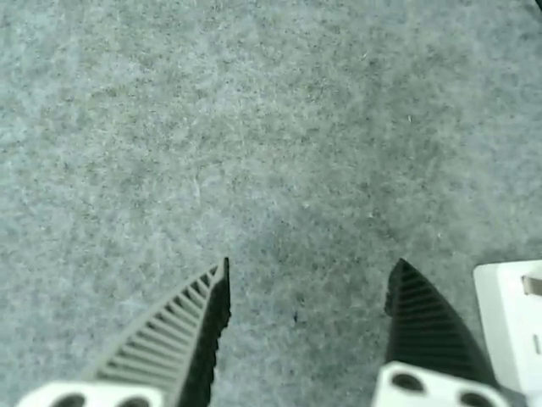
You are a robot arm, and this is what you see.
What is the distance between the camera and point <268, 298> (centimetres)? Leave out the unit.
15.8

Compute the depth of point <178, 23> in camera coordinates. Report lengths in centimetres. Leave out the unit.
18.0

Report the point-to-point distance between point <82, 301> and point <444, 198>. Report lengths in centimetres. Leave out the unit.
15.8

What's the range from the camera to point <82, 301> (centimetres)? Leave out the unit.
15.3

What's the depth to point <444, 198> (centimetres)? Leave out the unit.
17.0

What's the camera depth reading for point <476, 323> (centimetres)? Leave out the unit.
16.2

